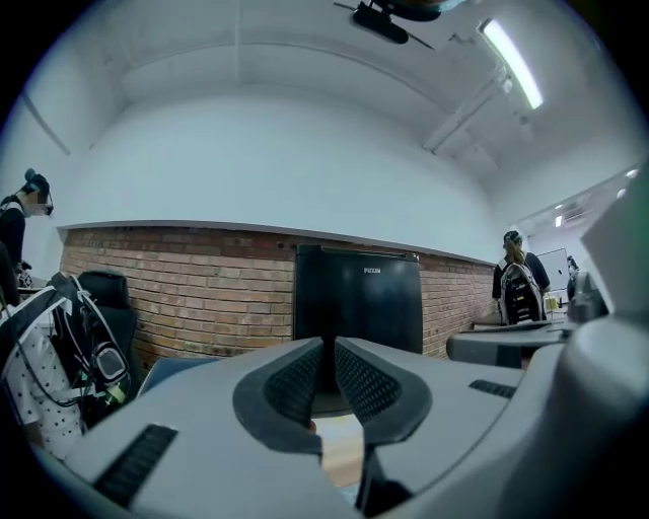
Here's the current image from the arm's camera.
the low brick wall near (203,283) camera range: 27.3in
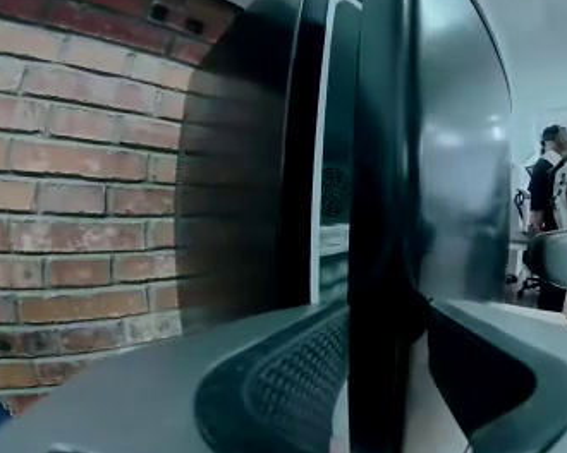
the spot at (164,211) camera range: 20.5in
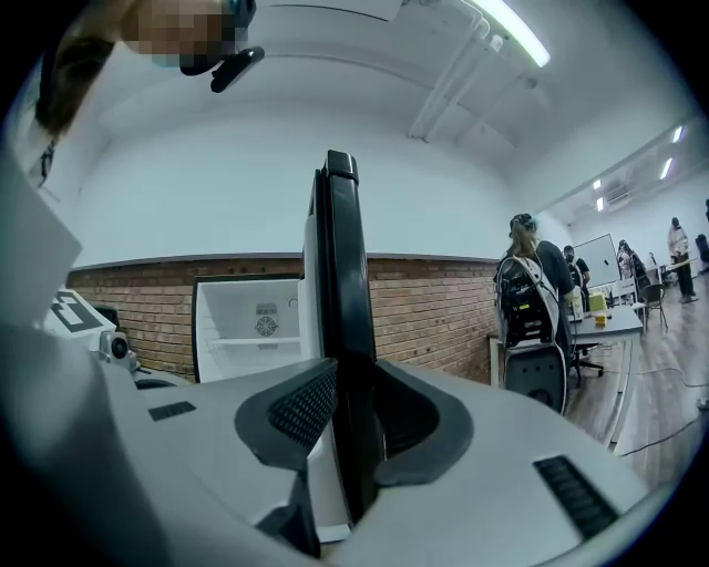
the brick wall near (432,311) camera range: 45.6in
